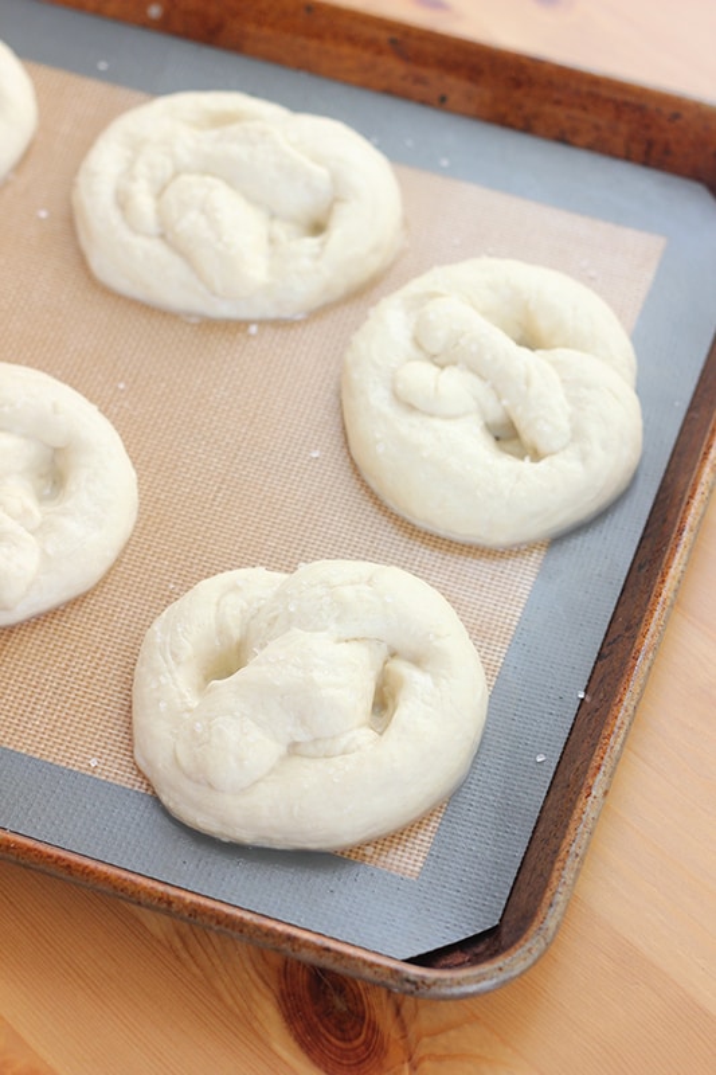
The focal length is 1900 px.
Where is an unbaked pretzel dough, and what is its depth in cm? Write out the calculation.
Location: (308, 703)
Opposite edges: (133, 722), (485, 687)
Size in pixels = sqrt((485 - 133)**2 + (722 - 687)**2) = 354 px
Physical size ~ 10.8 cm
Distance = focal length * physical size / size in pixels = 1900 * 10.8 / 354 = 58.0 cm
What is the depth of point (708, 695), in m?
0.611
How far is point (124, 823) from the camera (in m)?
0.583
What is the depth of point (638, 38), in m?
0.748
